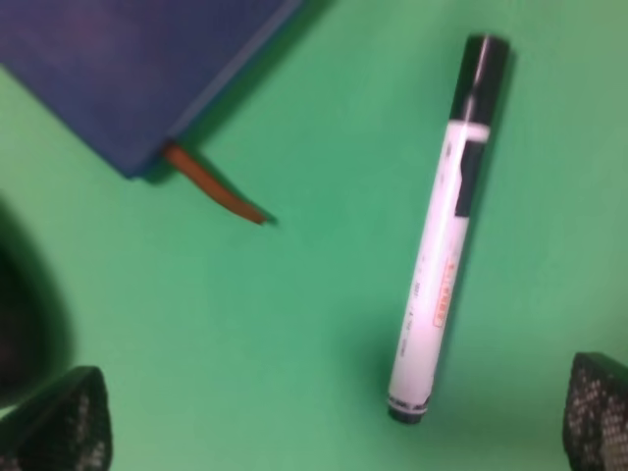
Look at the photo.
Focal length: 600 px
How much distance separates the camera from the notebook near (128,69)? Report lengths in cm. 22.0 centimetres
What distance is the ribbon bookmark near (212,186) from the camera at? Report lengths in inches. 8.8 inches
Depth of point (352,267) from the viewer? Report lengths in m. 0.239 metres
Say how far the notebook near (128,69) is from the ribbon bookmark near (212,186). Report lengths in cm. 5.2 centimetres
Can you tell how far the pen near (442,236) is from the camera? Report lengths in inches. 8.7 inches
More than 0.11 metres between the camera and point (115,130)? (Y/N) Y
